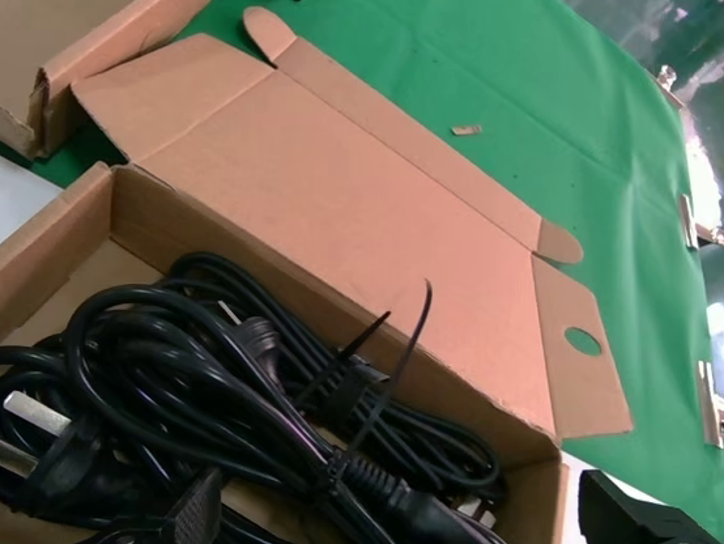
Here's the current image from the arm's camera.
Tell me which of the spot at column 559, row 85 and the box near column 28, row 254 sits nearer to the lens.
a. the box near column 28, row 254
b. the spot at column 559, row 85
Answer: a. the box near column 28, row 254
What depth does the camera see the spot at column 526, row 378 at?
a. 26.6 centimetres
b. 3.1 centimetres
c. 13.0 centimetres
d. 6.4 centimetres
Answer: a. 26.6 centimetres
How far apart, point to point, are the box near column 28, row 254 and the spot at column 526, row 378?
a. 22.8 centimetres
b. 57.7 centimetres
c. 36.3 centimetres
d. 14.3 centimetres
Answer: a. 22.8 centimetres
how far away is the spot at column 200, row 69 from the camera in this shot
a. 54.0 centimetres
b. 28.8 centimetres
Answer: b. 28.8 centimetres
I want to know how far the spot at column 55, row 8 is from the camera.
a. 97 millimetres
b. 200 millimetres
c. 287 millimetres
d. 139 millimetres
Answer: c. 287 millimetres
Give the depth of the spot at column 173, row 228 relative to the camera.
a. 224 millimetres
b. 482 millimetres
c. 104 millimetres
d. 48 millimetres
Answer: a. 224 millimetres
